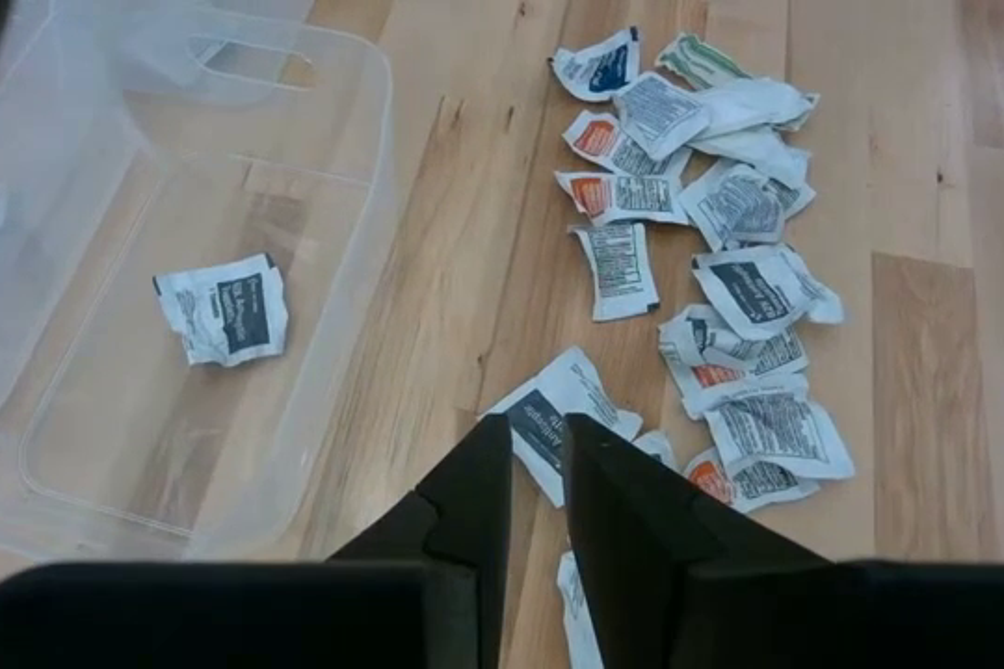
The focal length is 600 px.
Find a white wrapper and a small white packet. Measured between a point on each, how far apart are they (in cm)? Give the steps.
White wrapper: pixel (614, 242), depth ≈ 27.6 cm
Small white packet: pixel (222, 300), depth ≈ 26.4 cm
Difference across the image ≈ 17.7 cm
Depth difference = 27.6 − 26.4 = 1.2 cm
Total distance = √(difference across the image² + depth difference²) = √(17.7² + 1.2²) = 17.7 cm
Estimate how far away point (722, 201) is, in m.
0.278
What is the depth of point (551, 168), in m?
0.298
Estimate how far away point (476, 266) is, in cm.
27.9
